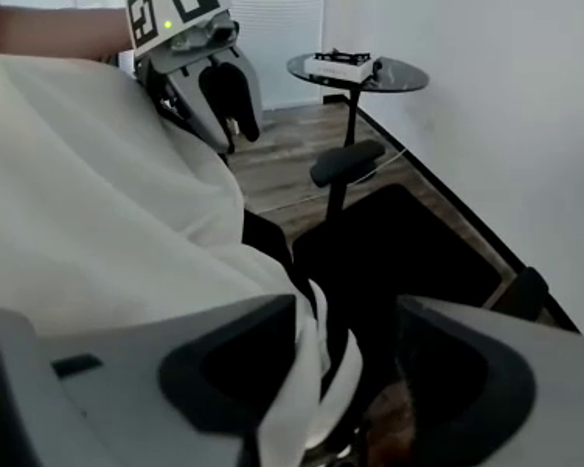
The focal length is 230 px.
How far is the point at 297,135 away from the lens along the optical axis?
1.948 metres

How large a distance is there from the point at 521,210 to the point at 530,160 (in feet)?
0.899

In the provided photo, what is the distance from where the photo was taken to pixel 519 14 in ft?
1.353

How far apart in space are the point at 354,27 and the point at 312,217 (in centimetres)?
188.4

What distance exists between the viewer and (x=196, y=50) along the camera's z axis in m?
0.189

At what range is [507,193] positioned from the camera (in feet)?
2.946

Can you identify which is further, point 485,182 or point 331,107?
point 331,107

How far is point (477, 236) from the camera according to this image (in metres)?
1.150

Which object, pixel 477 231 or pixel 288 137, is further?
pixel 288 137

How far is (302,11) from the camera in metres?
1.540

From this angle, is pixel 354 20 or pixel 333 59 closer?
pixel 333 59

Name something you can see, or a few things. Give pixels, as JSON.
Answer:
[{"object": "clothing", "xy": [72, 191]}]

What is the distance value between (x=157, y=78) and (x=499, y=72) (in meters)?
1.344

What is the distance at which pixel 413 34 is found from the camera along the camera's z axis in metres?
1.047

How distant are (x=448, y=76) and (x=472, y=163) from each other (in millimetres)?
555

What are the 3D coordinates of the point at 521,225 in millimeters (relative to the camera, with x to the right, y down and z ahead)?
(1173, 24, 876)

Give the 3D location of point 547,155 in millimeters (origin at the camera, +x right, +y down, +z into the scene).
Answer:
(1105, -282, 610)

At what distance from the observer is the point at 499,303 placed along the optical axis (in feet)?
1.155
